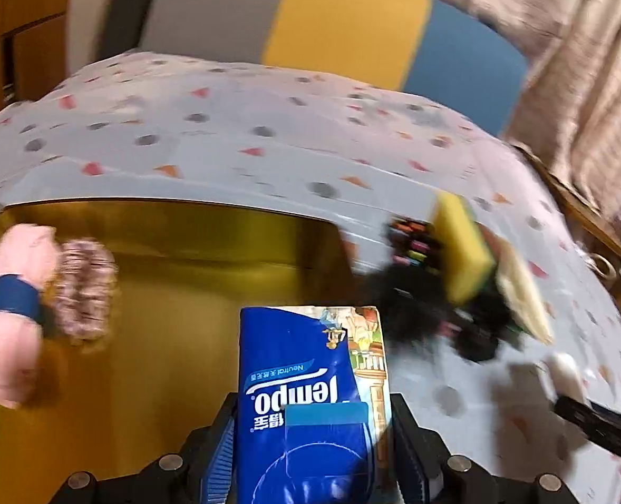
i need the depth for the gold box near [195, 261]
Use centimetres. ~23.2 centimeters
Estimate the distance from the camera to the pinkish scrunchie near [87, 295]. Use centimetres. ~16.5 centimeters
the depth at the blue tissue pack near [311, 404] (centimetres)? ~9.4 centimeters
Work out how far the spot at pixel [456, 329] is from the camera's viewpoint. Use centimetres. ~26.9 centimeters
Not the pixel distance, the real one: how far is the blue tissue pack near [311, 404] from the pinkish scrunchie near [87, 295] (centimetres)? ~15.8 centimeters
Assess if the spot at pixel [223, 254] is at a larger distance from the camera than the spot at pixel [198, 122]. nope
